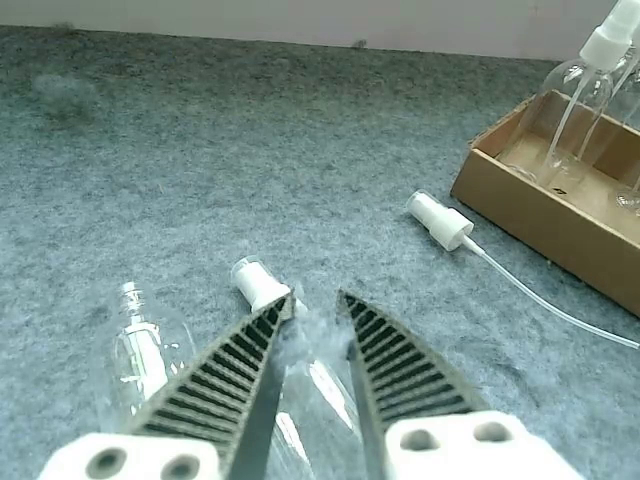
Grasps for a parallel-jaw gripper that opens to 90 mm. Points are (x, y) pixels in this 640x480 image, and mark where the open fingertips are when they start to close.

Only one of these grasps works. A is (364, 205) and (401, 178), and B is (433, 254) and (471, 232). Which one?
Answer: B

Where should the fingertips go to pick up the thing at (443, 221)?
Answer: [[409, 191], [492, 280]]

